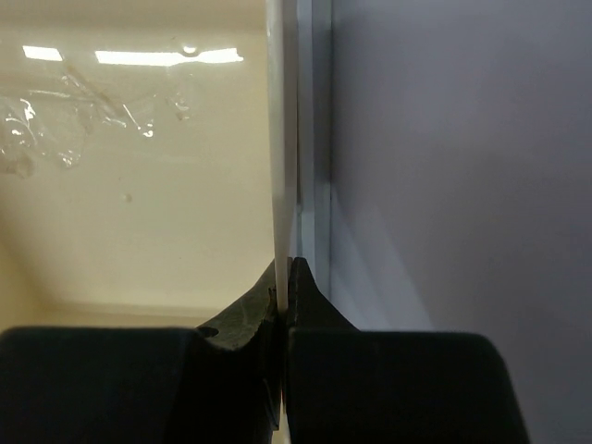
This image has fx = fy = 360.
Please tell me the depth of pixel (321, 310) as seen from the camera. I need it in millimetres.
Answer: 89 millimetres
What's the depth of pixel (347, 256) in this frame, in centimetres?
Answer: 27.1 centimetres
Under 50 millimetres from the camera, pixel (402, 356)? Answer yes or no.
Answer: Yes
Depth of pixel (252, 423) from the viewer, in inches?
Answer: 2.6 inches
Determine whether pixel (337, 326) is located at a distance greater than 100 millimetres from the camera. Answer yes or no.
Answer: No
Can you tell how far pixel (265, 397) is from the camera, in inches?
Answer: 2.5 inches
